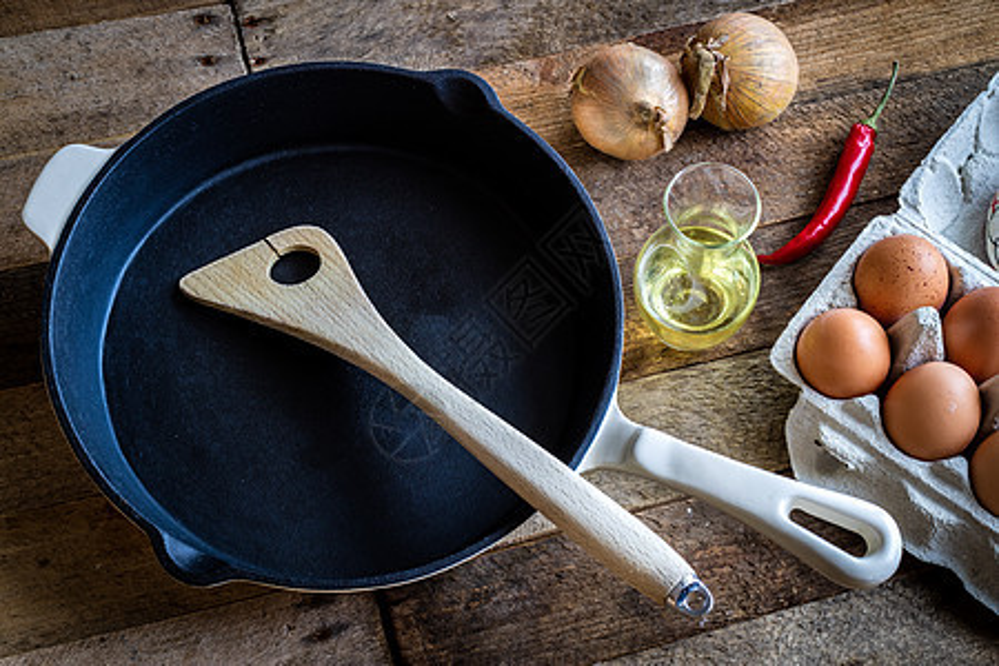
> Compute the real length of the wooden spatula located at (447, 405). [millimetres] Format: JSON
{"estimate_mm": 271}
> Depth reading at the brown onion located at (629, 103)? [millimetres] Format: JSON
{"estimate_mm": 773}
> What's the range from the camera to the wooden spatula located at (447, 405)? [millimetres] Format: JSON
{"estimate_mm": 673}
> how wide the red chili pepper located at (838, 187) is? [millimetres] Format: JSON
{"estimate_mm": 14}
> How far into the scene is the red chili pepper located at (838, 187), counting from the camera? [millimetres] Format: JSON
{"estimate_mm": 789}
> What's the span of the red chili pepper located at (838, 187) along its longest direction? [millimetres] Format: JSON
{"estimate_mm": 121}
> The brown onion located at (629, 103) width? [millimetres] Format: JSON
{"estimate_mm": 59}
